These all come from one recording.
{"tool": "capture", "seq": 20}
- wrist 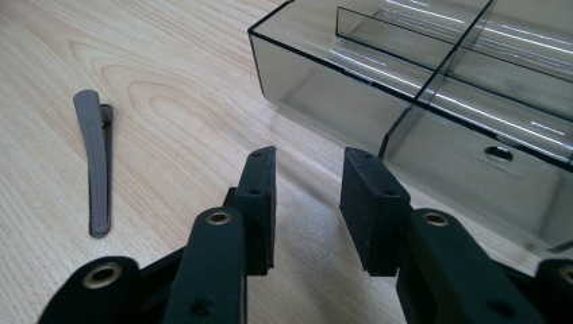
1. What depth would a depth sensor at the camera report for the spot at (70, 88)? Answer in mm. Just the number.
174
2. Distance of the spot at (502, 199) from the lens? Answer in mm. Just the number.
91
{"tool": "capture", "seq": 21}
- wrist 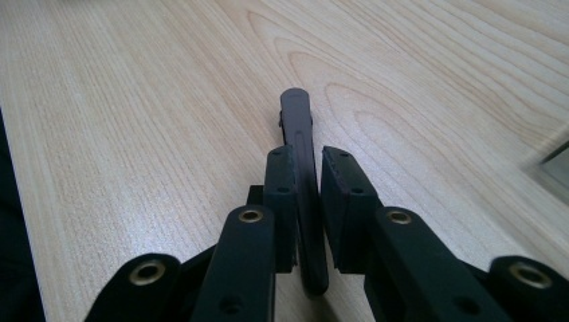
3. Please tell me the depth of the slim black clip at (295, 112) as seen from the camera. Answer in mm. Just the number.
105
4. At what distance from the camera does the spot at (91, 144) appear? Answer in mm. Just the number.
128
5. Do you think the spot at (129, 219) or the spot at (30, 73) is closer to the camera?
spot at (129, 219)
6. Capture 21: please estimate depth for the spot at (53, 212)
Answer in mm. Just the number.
111
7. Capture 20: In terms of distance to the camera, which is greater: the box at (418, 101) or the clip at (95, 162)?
clip
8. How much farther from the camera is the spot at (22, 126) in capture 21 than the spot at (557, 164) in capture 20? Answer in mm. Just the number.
68
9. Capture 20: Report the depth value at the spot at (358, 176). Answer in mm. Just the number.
81
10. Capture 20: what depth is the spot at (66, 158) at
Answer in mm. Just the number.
143
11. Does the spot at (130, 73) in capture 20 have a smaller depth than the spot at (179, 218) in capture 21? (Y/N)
N.
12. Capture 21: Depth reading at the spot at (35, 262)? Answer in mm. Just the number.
101
